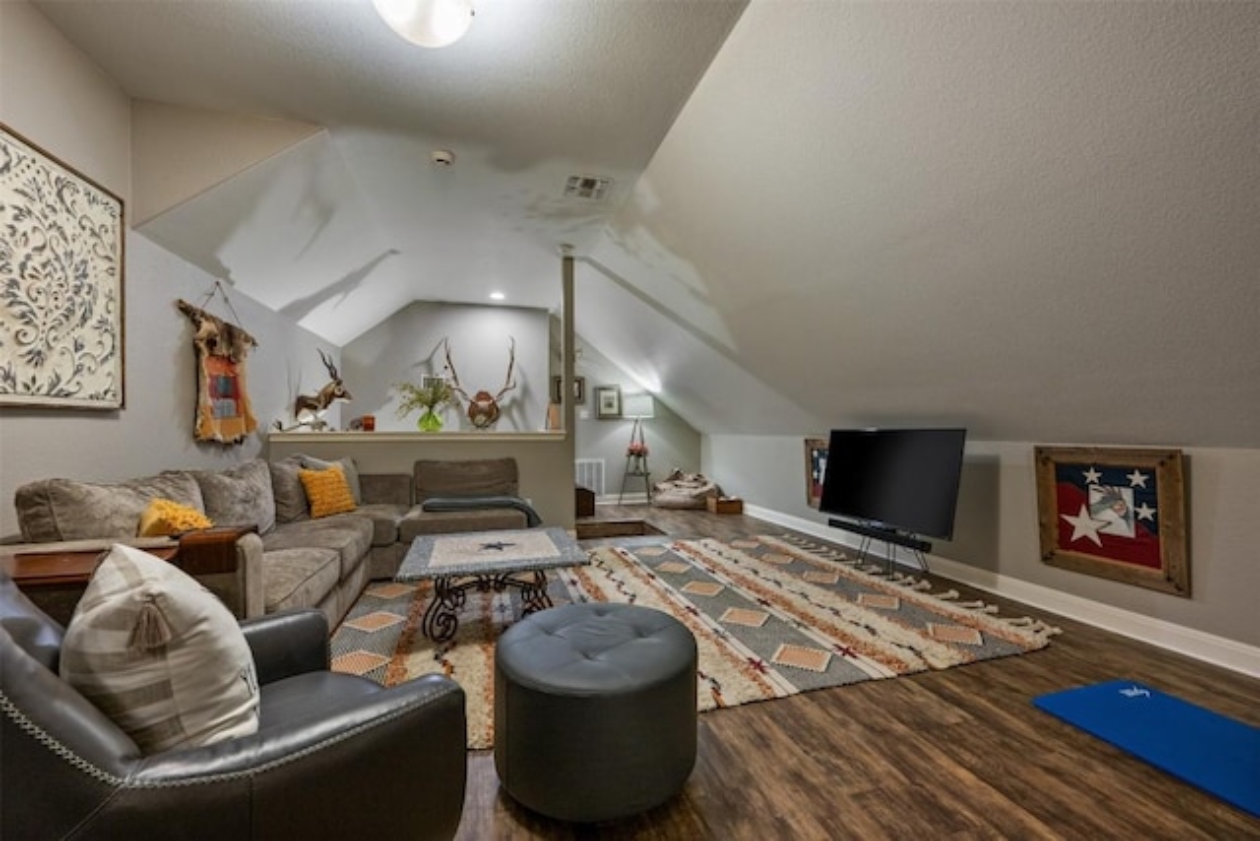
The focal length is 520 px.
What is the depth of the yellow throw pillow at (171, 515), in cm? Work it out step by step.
Edge pixels: (138, 523), (213, 523)
Actual size ≈ 27.9 cm
Apparent size = 213 − 138 = 75 px
Distance from the camera = focal length × actual size / apparent size = 520 × 27.9 / 75 = 193.4 cm
